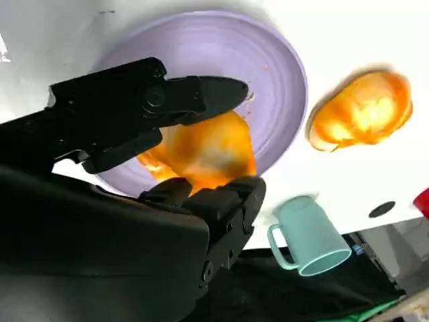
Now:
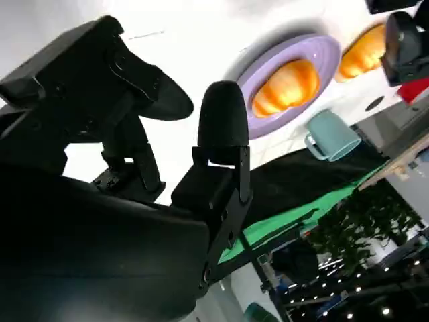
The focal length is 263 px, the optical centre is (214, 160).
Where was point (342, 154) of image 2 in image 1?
[322, 269]
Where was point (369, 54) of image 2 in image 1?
[362, 107]
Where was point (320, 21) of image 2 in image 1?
[269, 20]
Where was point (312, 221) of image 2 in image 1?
out of view
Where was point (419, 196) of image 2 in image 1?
out of view
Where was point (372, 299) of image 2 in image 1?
out of view
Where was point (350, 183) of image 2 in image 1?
[346, 316]
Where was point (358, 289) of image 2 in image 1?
out of view
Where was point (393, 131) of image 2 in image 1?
[412, 258]
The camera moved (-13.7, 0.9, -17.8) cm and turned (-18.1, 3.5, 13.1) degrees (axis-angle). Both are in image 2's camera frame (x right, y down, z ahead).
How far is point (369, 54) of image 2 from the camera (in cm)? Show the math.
Match in image 1: (362, 107)
Lens distortion: small
Corrected for the turn = (362, 107) rotated by (18.1, -3.5, -13.1) degrees = (334, -21)
Shift in y = -21 - 54 = -75 px
Pixels from centre = -21 - 160 = -181 px
Depth = (focal length · move down - pixels from centre · move ahead) / shift = (263 · 0.9 - (-181) · (-17.8)) / (-75) = (236.7 - 3221.8) / (-75) = -2985.1 / (-75) = 39.8 cm
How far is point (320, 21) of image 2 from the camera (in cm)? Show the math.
Match in image 1: (269, 20)
Lens distortion: small
Corrected for the turn = (269, 20) rotated by (18.1, -3.5, -13.1) degrees = (212, -122)
Shift in y = -122 - 21 = -143 px
Pixels from centre = -122 - 160 = -282 px
Depth = (focal length · move down - pixels from centre · move ahead) / shift = (263 · 0.9 - (-282) · (-17.8)) / (-143) = (236.7 - 5019.6) / (-143) = -4782.9 / (-143) = 33.4 cm
